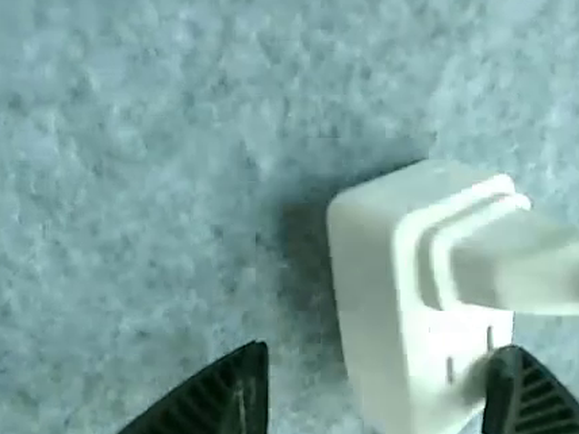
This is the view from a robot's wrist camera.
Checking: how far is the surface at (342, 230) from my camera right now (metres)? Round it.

0.10 m

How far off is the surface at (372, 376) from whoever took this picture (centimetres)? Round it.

11 cm

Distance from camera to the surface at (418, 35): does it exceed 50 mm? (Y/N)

Y

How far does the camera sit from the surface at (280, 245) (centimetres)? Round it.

12 cm

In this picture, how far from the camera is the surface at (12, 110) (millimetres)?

111 mm

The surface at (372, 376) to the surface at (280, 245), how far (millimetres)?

31 mm

